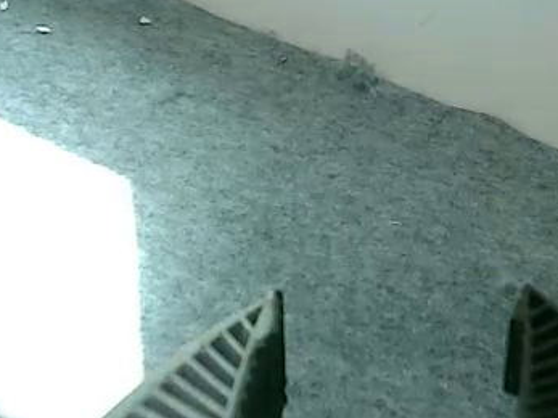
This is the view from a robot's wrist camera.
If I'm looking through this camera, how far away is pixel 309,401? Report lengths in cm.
about 29.1 cm

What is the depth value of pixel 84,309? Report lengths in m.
about 0.317 m

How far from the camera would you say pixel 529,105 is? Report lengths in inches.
about 18.7 in

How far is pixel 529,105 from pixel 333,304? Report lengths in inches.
about 9.1 in

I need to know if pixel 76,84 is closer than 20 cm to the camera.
no

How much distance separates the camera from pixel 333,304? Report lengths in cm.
about 33.5 cm

